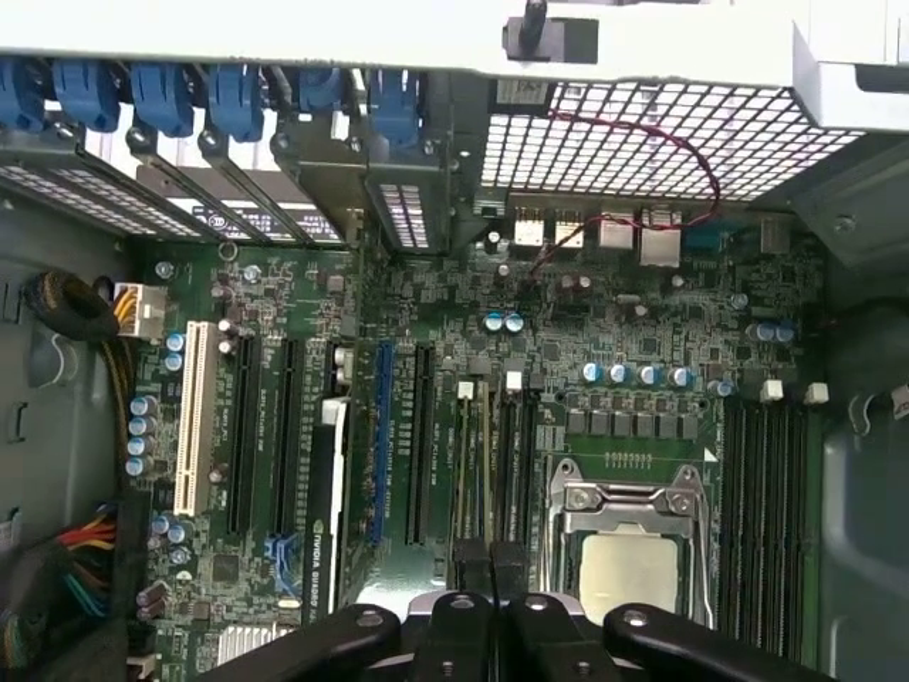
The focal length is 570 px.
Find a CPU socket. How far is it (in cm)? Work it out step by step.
Location: (625, 546)
Edge pixels: (543, 540), (708, 542)
Span in the image = √((708 − 543)² + (542 − 540)²) = 165 px
Real span ≈ 7.5 cm
Depth = focal length × real span ÷ span in the image = 570 × 7.5 ÷ 165 = 25.9 cm
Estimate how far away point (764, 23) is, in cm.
11.5
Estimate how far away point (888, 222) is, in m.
0.184
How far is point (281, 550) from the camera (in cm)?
24.5
